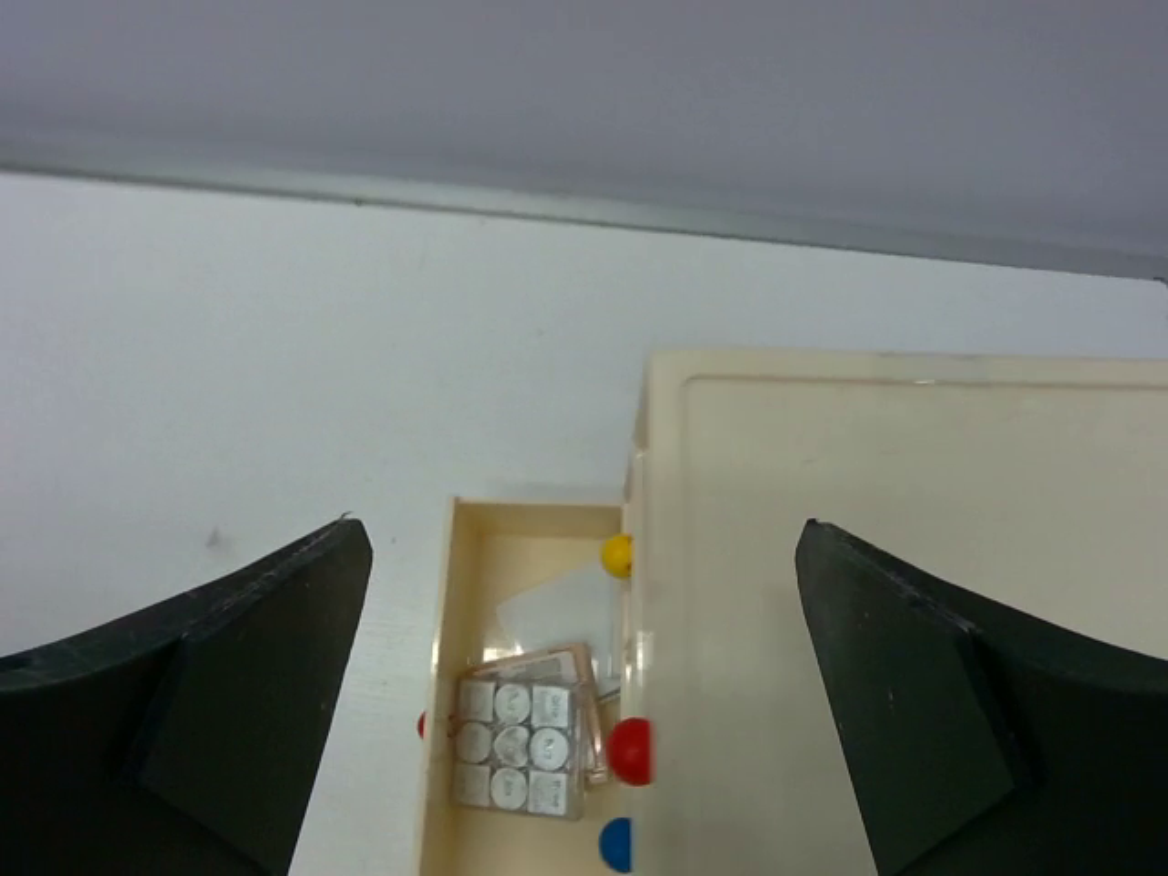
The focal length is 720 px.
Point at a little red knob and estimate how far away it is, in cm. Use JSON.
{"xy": [630, 740], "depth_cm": 18.6}
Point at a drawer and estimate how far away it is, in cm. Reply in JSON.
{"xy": [504, 546], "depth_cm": 43.4}
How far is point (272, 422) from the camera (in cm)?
47.7
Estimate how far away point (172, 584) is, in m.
0.438
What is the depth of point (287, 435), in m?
0.473
